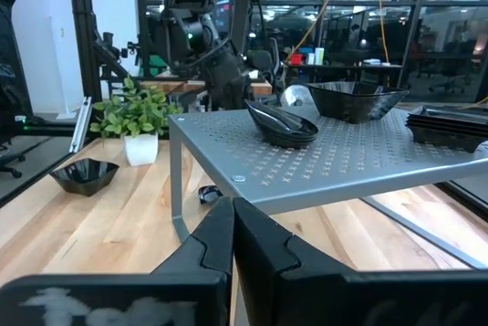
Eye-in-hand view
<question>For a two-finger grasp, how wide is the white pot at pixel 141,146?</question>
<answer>approx. 6.2 centimetres</answer>
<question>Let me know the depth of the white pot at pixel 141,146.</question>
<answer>approx. 58.2 centimetres</answer>
